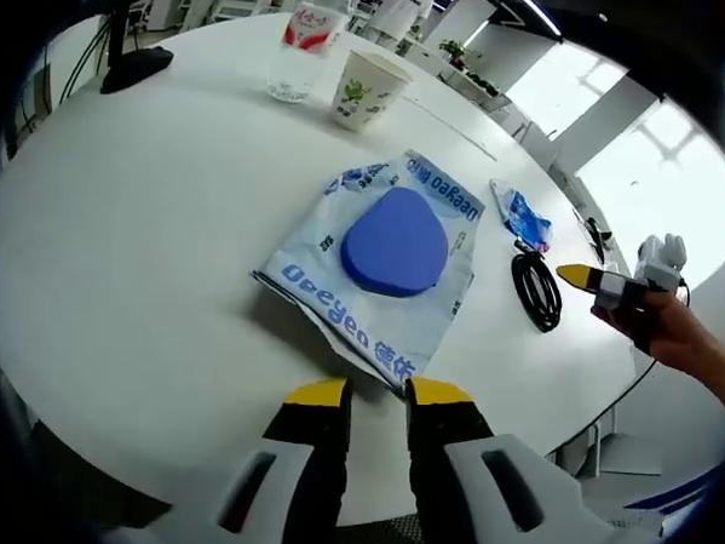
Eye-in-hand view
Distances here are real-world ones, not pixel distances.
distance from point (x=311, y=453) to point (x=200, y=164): 18 centimetres
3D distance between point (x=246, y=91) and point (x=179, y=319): 24 centimetres
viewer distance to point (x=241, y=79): 21 centimetres
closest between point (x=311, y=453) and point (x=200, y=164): Point (x=311, y=453)
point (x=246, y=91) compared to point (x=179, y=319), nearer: Point (x=179, y=319)
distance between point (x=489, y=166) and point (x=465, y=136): 9 centimetres
